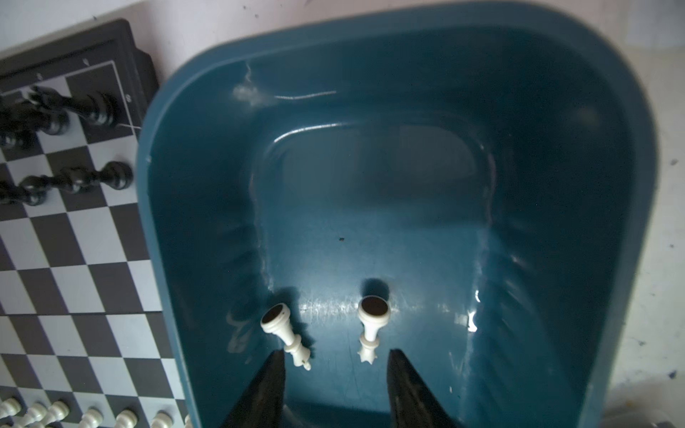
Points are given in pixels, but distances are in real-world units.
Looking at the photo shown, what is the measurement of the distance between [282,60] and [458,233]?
117mm

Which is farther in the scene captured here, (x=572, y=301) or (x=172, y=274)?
(x=172, y=274)

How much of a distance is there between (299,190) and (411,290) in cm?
9.0

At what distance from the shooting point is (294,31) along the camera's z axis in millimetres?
69

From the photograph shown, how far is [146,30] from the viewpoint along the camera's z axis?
5.60 inches

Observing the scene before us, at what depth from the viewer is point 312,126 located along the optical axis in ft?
0.44

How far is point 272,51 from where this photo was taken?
7.1 centimetres

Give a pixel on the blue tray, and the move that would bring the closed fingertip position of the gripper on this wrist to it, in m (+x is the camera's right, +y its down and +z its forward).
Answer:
[174,241], offset (-0.069, -0.045, 0.009)

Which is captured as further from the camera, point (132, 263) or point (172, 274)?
point (132, 263)

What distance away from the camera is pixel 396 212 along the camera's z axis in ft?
0.45

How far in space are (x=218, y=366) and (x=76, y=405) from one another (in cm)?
20.8

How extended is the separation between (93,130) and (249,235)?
108 millimetres

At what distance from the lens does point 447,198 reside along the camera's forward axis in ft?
0.43

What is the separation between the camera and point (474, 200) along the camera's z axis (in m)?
0.13

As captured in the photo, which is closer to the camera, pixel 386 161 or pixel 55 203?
pixel 386 161

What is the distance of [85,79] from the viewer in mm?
136

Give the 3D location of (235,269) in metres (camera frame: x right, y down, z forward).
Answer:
(-0.059, 0.023, 0.141)

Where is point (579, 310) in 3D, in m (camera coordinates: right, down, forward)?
(0.082, 0.026, 0.081)
